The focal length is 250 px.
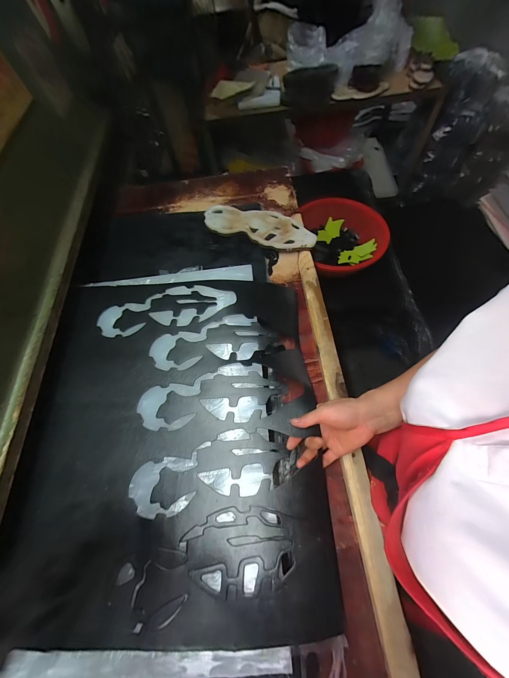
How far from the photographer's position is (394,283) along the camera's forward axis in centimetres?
111.1

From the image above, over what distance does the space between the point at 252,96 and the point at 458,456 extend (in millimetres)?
1475

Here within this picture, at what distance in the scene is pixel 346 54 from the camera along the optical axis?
39.97 inches

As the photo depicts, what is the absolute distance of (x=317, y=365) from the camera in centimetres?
48.8

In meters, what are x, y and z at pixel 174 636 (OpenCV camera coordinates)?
(-0.095, 0.352, 0.302)

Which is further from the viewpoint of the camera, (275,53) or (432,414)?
(275,53)

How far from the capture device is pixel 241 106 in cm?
111.7

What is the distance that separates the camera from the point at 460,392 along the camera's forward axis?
22.6cm

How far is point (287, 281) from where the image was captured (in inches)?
22.74

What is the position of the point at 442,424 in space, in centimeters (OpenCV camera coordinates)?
(16.9, 7.7, 22.9)

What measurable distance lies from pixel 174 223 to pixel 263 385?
0.507 m

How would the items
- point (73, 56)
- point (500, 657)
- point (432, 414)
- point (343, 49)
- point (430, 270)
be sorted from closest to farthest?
1. point (500, 657)
2. point (432, 414)
3. point (73, 56)
4. point (343, 49)
5. point (430, 270)

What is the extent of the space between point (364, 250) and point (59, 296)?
106.9cm

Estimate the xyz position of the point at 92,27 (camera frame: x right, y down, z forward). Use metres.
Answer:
(-0.400, -0.767, 0.626)

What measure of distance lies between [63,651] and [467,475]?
1.596 ft

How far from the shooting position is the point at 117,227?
2.094 ft

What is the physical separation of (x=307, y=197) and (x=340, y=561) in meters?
1.201

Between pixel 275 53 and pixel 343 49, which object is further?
pixel 275 53

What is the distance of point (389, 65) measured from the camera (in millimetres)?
1184

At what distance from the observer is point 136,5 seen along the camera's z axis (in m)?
0.845

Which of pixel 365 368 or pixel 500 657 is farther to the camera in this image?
pixel 365 368

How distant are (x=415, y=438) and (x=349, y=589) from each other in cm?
25.6

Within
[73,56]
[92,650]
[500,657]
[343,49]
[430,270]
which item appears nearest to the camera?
[500,657]
